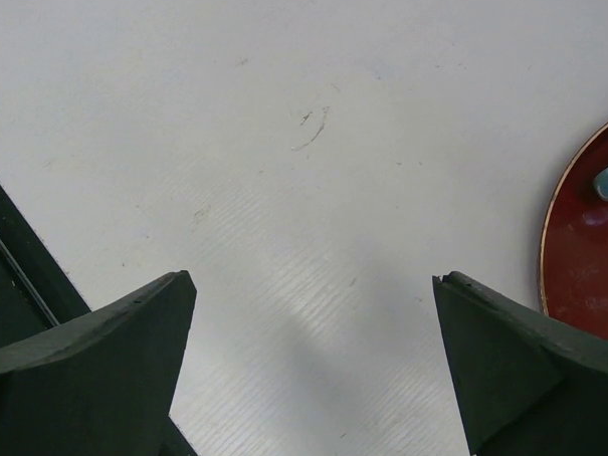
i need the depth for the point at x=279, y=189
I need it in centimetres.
It's 35 cm away.

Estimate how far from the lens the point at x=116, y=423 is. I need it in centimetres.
Estimated at 10 cm.

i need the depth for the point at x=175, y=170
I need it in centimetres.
The depth is 36 cm.

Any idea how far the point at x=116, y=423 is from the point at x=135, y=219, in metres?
0.28 m or so.

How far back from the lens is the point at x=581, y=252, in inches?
About 12 in from the camera.

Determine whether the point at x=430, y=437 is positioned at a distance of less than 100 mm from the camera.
no

